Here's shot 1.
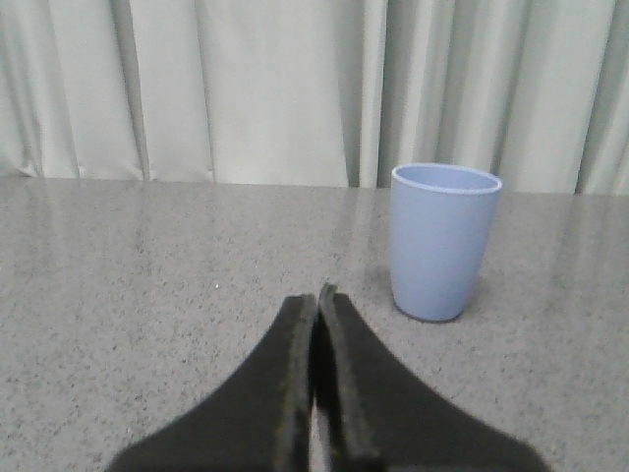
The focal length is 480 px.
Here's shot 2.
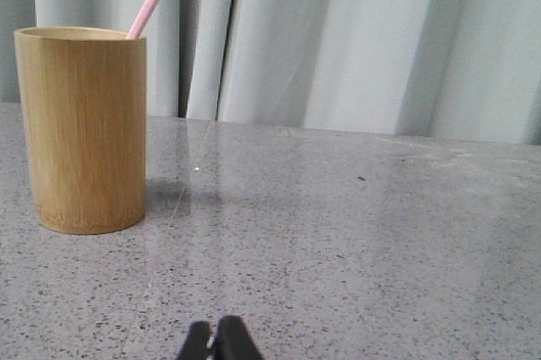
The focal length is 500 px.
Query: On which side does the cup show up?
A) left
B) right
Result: A) left
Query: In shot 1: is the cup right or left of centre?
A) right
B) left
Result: A) right
